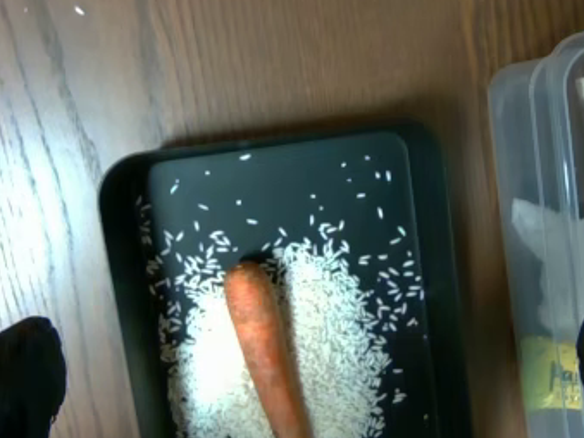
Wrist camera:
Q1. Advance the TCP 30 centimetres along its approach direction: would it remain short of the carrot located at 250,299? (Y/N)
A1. N.

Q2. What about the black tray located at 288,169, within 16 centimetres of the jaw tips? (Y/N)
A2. N.

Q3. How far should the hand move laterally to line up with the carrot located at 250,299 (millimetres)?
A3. 37 millimetres to the left or so.

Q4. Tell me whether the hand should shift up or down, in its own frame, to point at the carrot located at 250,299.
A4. Move down.

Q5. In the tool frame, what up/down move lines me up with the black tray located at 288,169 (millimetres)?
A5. You'd move 89 millimetres down.

